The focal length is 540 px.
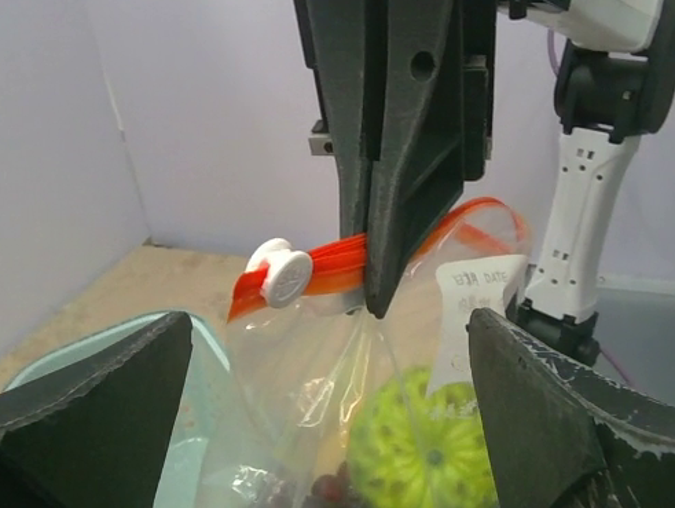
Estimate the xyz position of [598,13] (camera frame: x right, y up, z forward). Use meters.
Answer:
(0.186, 0.171, 0.364)

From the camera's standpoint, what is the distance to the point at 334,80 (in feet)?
0.580

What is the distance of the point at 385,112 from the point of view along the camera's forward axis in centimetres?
17.1

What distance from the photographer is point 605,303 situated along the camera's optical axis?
2.616 ft

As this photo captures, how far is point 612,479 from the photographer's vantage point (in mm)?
68

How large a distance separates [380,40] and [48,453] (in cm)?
14.8

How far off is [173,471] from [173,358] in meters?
0.545

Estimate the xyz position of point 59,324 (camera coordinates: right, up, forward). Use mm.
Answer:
(-448, -112, 880)

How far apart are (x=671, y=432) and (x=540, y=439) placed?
30 millimetres

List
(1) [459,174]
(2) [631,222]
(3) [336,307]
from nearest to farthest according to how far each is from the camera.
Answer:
(3) [336,307], (1) [459,174], (2) [631,222]

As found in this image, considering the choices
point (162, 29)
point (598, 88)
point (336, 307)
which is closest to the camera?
point (336, 307)

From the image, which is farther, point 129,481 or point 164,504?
point 164,504

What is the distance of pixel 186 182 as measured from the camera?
1032mm

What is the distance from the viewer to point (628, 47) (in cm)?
40.8

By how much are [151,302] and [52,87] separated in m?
0.385

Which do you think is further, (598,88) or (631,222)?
(631,222)

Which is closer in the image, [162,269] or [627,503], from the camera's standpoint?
[627,503]

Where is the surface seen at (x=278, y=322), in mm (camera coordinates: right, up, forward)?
(-15, -18, 141)

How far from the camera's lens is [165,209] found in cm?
108.5

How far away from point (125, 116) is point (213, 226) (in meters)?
0.261

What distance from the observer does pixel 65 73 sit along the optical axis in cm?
89.1

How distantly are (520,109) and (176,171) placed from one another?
0.634 meters

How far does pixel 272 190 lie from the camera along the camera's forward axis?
97.4 cm
